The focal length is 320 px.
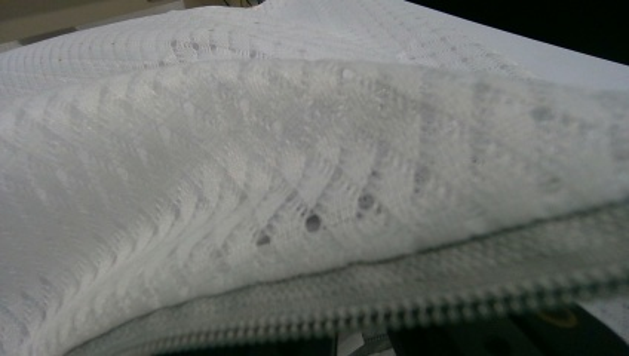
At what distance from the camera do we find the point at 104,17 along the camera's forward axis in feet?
3.508

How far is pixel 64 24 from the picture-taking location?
3.347 ft

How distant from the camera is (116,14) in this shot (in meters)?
1.086

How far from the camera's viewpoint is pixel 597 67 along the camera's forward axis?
26.6 centimetres
